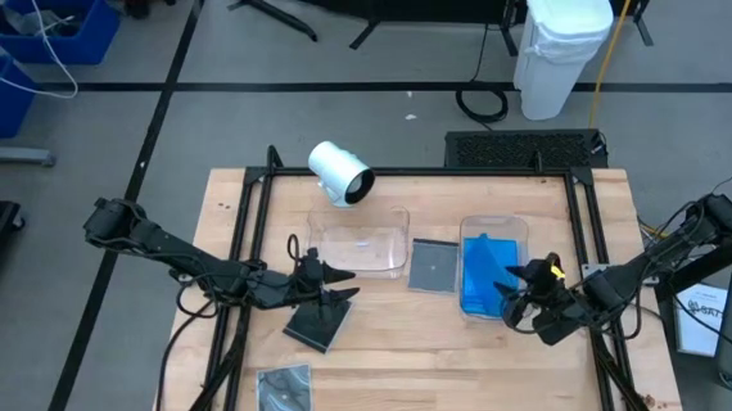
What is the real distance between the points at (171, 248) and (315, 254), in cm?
26.7
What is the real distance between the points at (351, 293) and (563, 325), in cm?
42.1
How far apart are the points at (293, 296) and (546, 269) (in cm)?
49.4
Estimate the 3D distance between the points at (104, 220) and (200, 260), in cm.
17.3
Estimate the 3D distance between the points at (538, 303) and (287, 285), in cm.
49.8
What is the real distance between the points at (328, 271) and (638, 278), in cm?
59.1
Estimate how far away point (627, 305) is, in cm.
69.9
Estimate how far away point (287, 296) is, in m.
0.815
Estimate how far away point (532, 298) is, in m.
0.803
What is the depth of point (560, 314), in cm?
68.8
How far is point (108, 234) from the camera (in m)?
0.728
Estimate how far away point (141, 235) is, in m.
0.714
